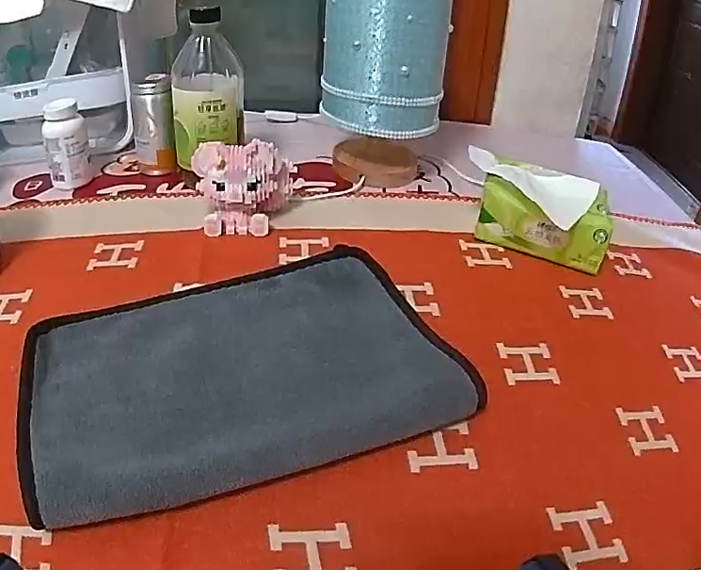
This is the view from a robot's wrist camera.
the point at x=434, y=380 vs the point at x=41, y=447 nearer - The point at x=41, y=447.
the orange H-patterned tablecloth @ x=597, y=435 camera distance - 38.6 cm.
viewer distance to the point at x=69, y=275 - 47.4 cm.
